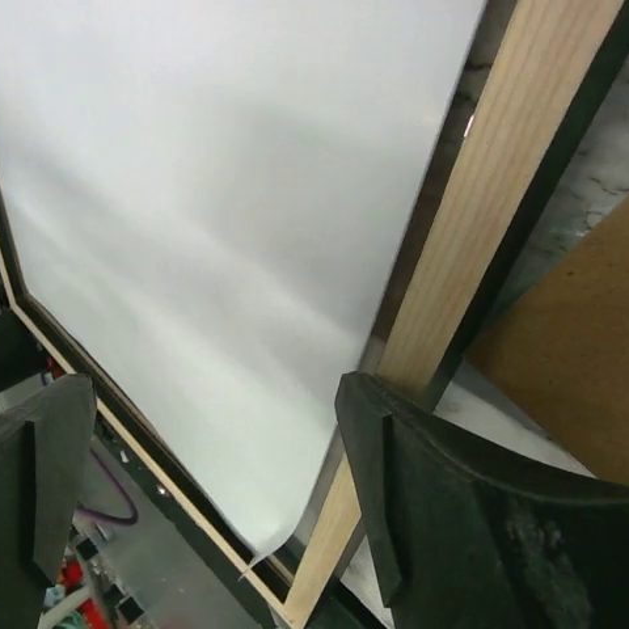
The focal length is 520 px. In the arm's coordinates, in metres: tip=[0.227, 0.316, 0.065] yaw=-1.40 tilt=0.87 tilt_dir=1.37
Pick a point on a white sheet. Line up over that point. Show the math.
White sheet: at (212, 160)
Going straight down, the gripper lands at: (316, 325)
Offset right in the image ≈ -0.051 m
Offset up in the image ≈ 0.045 m
Image right, in the arm's axes = (cos(yaw), sin(yaw)) = (cos(-1.40), sin(-1.40)) = (0.170, -0.985)
Image up, in the arm's axes = (-sin(yaw), cos(yaw)) = (0.985, 0.170)
Move = offset right × image right + offset up × image up = -0.051 × (0.170, -0.985) + 0.045 × (0.985, 0.170) = (0.036, 0.058) m
Target = tip + move = (0.227, 0.316) + (0.036, 0.058) = (0.263, 0.374) m
Distance to move = √(0.036² + 0.058²) = 0.068 m
Already lined up (within 0.02 m)? 0.068 ≥ 0.02, so no
